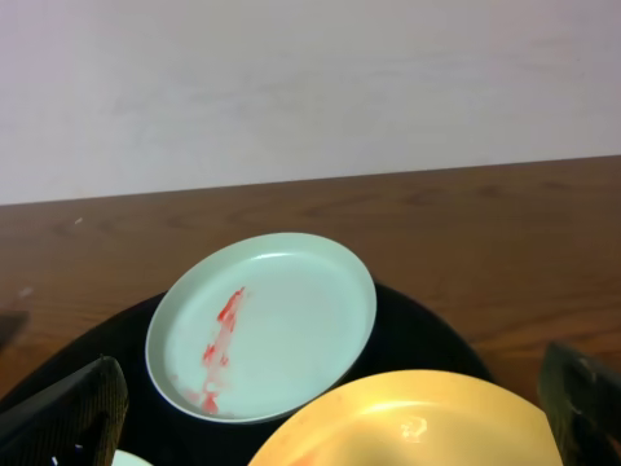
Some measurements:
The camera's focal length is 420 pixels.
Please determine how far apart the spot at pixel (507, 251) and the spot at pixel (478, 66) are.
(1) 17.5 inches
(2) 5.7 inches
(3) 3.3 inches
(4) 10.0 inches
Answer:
4
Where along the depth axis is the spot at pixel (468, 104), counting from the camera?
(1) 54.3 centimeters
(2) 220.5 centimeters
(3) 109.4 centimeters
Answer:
1
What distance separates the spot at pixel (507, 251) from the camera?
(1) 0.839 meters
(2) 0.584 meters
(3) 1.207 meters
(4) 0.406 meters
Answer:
4
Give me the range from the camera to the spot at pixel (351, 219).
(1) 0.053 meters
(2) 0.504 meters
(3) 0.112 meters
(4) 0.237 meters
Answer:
2
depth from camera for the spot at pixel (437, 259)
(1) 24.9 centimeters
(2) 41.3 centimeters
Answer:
2
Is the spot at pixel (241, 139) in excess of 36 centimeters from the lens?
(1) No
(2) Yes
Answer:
2
